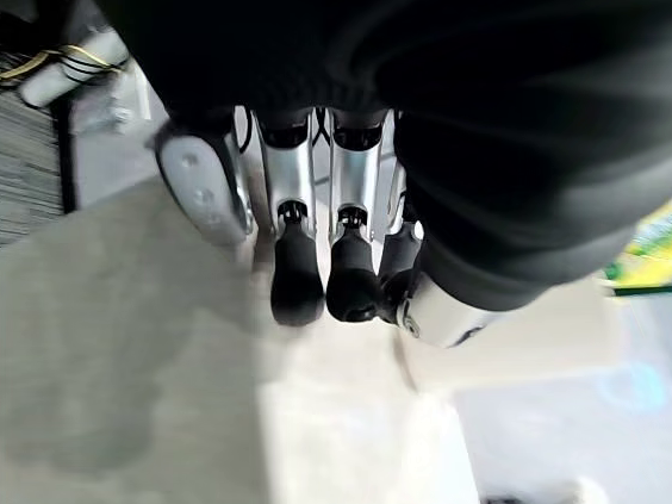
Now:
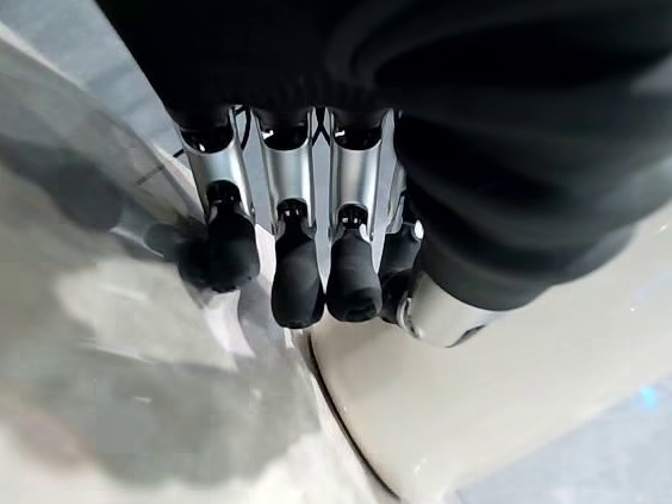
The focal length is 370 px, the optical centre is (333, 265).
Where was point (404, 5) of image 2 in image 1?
on the gripper
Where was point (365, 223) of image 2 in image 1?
on the gripper
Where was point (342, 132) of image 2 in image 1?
on the gripper
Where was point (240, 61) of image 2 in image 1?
on the gripper
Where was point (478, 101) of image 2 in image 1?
on the gripper
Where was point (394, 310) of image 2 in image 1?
on the gripper
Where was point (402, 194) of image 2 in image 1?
on the gripper
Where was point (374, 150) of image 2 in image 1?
on the gripper
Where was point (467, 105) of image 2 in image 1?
on the gripper
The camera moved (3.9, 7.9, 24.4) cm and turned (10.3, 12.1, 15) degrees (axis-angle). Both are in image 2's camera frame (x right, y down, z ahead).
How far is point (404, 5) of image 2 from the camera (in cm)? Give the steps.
In image 1: it moves with the camera, so can't triangulate
Estimated depth ~ 4.5 cm
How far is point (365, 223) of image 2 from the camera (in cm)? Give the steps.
In image 1: it moves with the camera, so can't triangulate
Estimated depth ~ 13.5 cm
